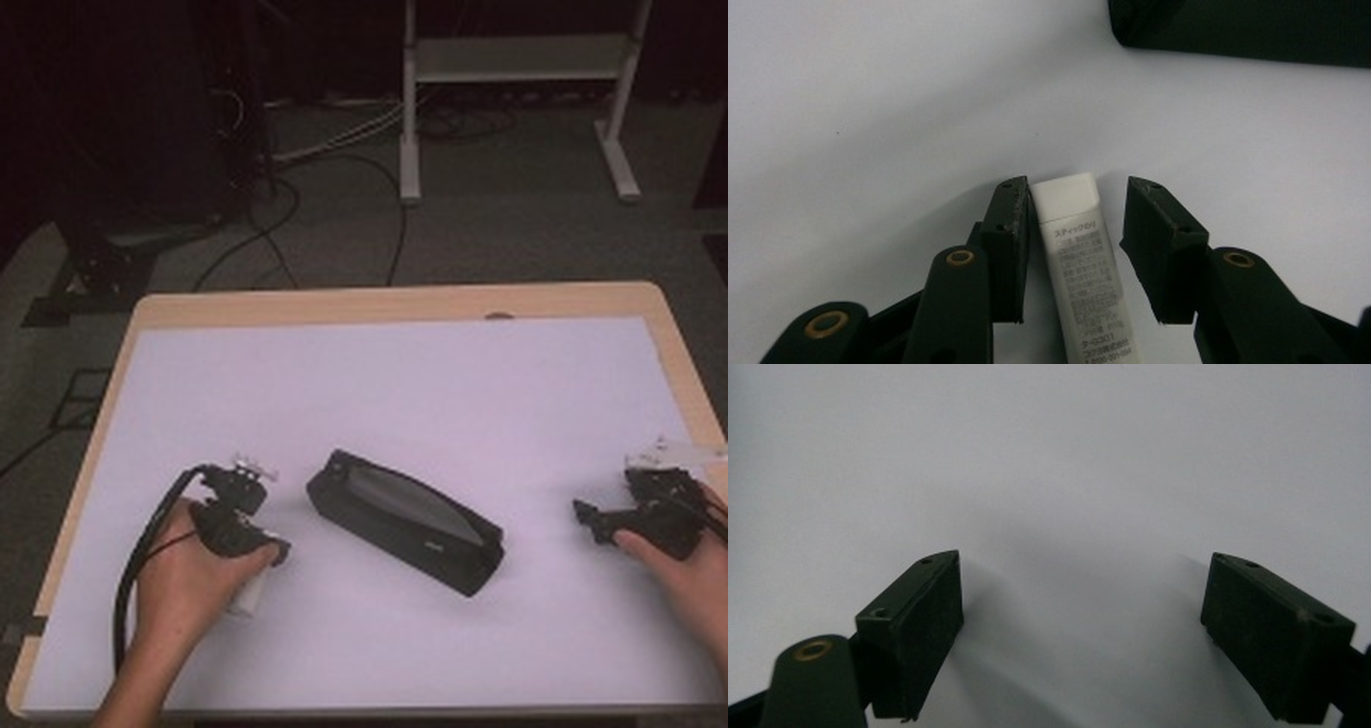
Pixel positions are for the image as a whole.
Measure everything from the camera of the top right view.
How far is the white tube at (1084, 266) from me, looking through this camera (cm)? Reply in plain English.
Depth: 9.4cm.
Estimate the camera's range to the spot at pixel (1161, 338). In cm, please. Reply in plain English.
Approximately 11.5cm.
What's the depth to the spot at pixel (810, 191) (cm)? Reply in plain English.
It's roughly 10.9cm from the lens.
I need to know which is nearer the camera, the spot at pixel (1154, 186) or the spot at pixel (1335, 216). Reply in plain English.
It's the spot at pixel (1154, 186).
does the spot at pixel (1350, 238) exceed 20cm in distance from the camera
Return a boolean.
False
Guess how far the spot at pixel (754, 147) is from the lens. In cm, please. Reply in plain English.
10.9cm.
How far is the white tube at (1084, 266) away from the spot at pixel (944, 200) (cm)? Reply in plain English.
roughly 5.3cm
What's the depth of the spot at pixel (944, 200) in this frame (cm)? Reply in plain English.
Maybe 11.3cm.
